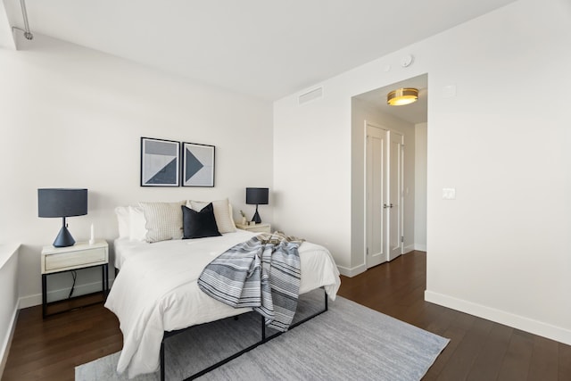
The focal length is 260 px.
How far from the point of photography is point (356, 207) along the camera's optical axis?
11.8 ft

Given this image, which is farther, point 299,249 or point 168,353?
point 299,249

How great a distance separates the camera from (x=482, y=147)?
2.42m

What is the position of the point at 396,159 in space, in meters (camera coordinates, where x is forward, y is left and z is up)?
(4.45, -1.93, 0.54)

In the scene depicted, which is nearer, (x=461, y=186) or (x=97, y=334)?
(x=97, y=334)

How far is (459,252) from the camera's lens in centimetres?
257

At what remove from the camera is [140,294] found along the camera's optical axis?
5.53 feet

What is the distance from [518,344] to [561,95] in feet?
6.54

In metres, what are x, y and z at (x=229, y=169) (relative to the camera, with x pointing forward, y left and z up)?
(4.17, 0.91, 0.33)

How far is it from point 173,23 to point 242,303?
2.65 metres

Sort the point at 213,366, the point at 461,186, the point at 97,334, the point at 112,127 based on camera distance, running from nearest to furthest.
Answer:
1. the point at 213,366
2. the point at 97,334
3. the point at 461,186
4. the point at 112,127

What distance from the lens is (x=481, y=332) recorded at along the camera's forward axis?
2172 millimetres

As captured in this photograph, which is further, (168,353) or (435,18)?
(435,18)

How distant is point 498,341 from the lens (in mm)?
2045

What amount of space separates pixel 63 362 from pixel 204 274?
1176mm

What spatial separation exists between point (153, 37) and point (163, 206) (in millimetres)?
1839

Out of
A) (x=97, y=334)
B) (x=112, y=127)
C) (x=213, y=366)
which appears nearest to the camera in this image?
(x=213, y=366)

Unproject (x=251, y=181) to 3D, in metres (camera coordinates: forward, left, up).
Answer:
(4.44, 0.60, 0.15)

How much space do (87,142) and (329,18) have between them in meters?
2.93

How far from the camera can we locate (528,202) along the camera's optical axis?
2.18m

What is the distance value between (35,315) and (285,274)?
247 centimetres

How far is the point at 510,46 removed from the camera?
2.26 meters

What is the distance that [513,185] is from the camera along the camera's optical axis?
225 cm
